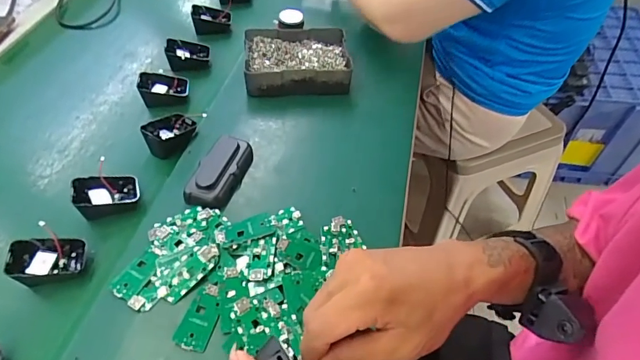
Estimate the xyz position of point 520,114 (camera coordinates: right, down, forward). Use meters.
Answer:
(0.387, -0.128, 0.809)

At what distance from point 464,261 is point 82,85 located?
62.6 cm

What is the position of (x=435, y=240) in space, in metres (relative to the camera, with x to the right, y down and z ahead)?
(0.283, 0.148, 1.021)

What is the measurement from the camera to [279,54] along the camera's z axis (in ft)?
2.202

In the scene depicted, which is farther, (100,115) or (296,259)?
(100,115)

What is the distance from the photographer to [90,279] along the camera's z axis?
0.458 m

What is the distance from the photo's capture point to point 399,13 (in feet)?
2.185

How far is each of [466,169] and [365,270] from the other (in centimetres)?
72.0

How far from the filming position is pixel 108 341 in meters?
0.401

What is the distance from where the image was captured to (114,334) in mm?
405

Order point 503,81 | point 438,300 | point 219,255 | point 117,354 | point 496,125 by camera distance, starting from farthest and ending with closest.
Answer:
point 496,125, point 503,81, point 219,255, point 117,354, point 438,300

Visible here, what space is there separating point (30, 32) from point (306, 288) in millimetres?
713

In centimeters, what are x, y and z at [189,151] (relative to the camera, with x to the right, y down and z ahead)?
(-17.4, -3.8, 55.6)

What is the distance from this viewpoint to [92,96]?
0.642 meters

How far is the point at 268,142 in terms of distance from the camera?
1.897 ft

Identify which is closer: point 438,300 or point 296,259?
point 438,300

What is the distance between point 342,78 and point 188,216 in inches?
12.09

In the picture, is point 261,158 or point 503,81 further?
point 503,81

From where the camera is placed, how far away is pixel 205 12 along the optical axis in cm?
75.0

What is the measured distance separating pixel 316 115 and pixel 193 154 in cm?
19.0

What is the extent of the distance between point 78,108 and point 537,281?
63.6 cm

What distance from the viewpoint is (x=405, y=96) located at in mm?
671

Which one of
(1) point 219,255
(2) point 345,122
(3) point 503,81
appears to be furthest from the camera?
(3) point 503,81
